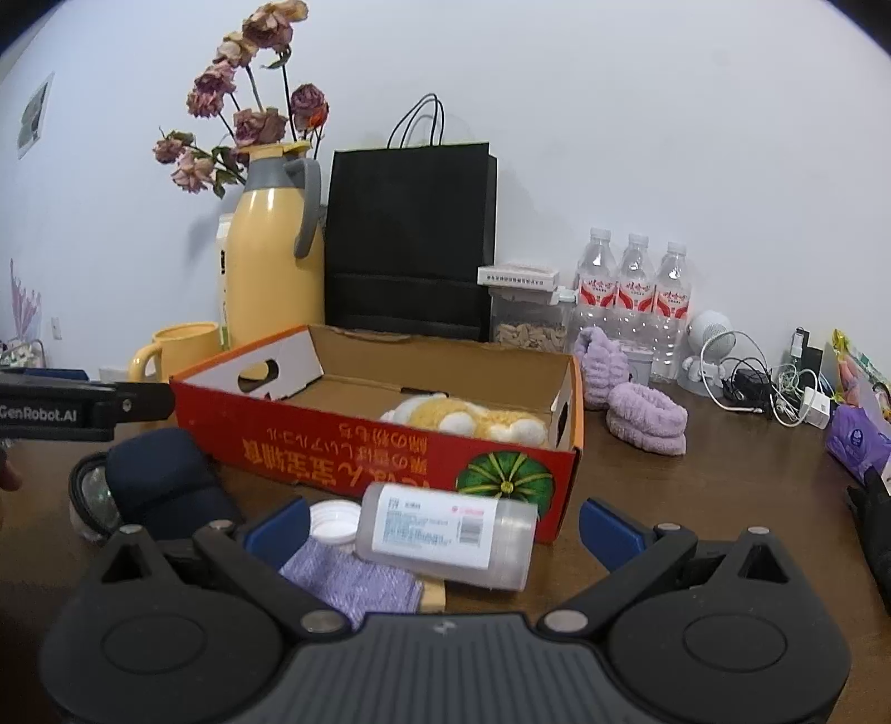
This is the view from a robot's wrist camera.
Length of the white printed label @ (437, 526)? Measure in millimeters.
55 mm
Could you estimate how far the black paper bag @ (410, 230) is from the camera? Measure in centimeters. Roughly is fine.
56 cm
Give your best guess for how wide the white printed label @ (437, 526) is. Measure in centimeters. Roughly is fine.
3 cm
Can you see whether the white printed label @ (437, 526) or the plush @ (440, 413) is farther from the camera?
The plush
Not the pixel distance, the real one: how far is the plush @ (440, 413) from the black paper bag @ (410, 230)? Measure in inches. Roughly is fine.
15 in
